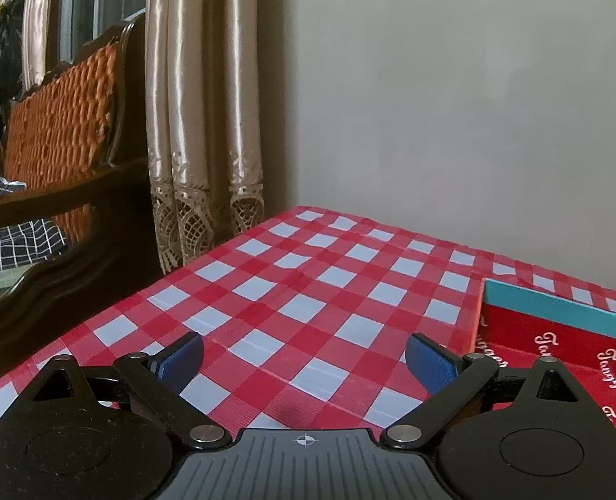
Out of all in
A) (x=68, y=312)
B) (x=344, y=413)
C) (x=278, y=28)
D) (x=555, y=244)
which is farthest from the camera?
(x=68, y=312)

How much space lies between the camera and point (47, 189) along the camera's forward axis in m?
0.436

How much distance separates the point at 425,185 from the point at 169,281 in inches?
14.57

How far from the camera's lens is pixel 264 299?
0.308m

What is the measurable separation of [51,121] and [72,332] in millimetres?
966

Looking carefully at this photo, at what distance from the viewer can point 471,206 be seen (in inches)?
17.48

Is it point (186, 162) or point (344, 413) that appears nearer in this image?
point (344, 413)

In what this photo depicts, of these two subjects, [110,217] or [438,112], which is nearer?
[438,112]

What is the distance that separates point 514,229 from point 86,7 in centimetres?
193.5

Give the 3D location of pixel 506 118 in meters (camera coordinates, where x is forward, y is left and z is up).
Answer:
(0.370, -0.265, 0.177)

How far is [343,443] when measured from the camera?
59 millimetres

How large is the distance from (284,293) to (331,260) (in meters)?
0.082

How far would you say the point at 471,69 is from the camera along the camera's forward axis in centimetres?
36.9

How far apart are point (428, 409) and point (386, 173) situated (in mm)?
465

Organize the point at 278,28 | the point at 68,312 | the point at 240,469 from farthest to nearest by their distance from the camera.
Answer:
the point at 68,312 > the point at 278,28 > the point at 240,469

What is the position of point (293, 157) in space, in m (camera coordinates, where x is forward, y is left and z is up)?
(0.577, 0.025, 0.163)

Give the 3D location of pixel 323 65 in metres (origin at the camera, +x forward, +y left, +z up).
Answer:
(0.483, -0.025, 0.295)

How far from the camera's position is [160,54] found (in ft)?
1.453

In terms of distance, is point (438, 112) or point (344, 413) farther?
point (438, 112)

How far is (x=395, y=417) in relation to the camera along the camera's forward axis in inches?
7.54

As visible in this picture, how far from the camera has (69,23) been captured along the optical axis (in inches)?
43.59

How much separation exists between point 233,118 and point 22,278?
1.672 ft

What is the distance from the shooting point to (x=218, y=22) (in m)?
0.448
